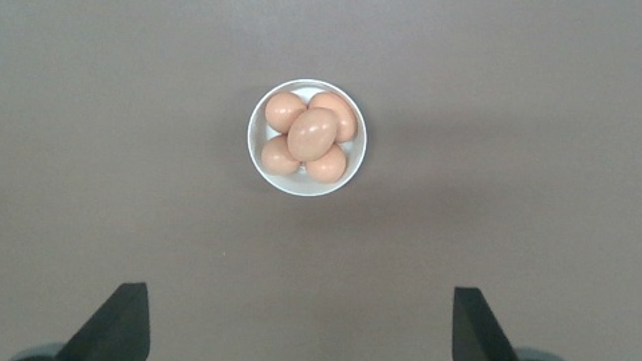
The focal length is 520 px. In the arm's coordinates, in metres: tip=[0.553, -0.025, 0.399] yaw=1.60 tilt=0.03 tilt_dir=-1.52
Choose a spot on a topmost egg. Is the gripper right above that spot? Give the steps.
Topmost egg: at (312, 132)
Spot straight below the gripper: (334, 130)
Gap right in the picture ≈ -0.022 m
Gap up in the picture ≈ -0.001 m
Picture right, in the arm's axes = (cos(yaw), sin(yaw)) = (cos(1.60), sin(1.60)) = (-0.029, 1.000)
Picture up, in the arm's axes = (-sin(yaw), cos(yaw)) = (-1.000, -0.029)
Move = gap right × picture right + gap up × picture up = -0.022 × (-0.029, 1.000) + (-0.001) × (-1.000, -0.029) = (0.002, -0.022) m
Target = tip + move = (0.553, -0.025) + (0.002, -0.022) = (0.555, -0.047) m
Length of the move = √(0.002² + (-0.022)²) = 0.022 m
Lined up (within 0.02 m)? 0.022 ≥ 0.02, so no
